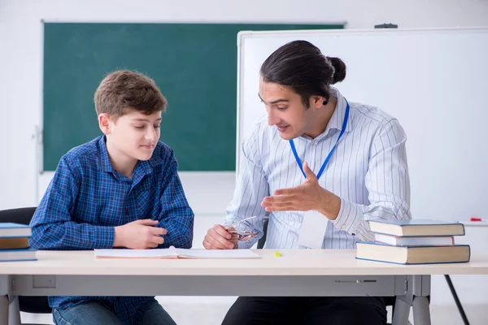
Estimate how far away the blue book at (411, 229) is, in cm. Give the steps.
Endpoints: (370, 228), (464, 228)
Actual span ≈ 23.3 cm
Span in the image = 464 − 370 = 94 px
Focal length ≈ 1090 px
Distance from the camera = focal length × actual span / span in the image = 1090 × 23.3 / 94 = 270.2 cm
